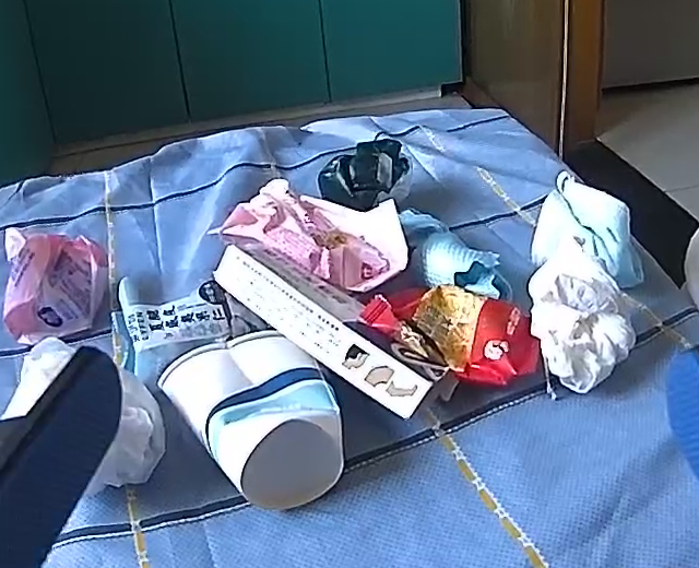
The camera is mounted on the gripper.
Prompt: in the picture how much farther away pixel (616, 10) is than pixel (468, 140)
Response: Roughly 116 centimetres

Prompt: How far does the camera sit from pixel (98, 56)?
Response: Roughly 177 centimetres

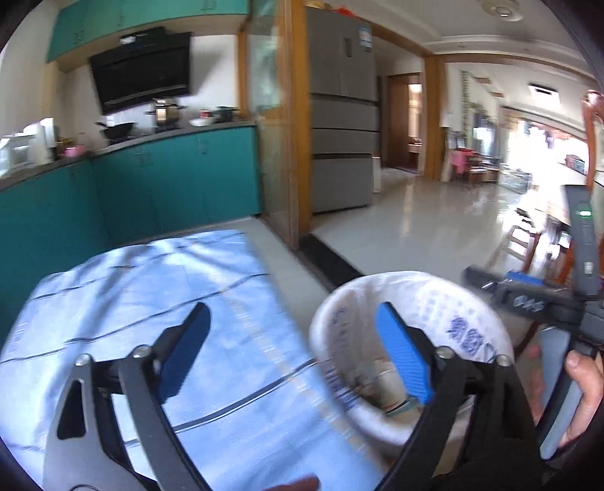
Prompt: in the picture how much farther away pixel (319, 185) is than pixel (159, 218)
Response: Roughly 26 centimetres

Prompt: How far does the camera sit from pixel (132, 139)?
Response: Roughly 124 centimetres

